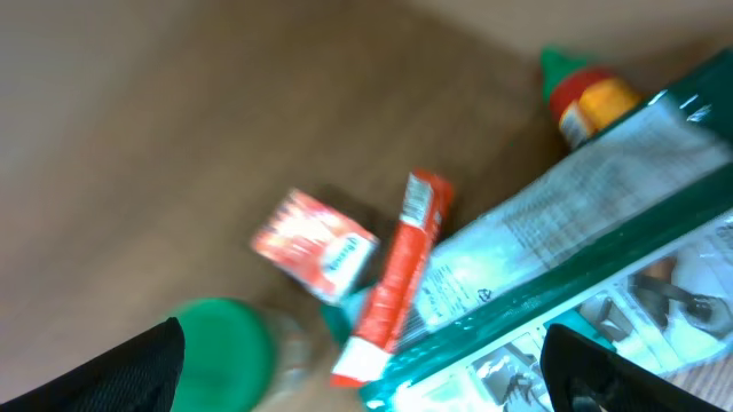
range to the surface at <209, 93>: 0.37m.
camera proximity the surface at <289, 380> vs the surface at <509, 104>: The surface at <289, 380>.
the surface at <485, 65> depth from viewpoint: 0.34m.
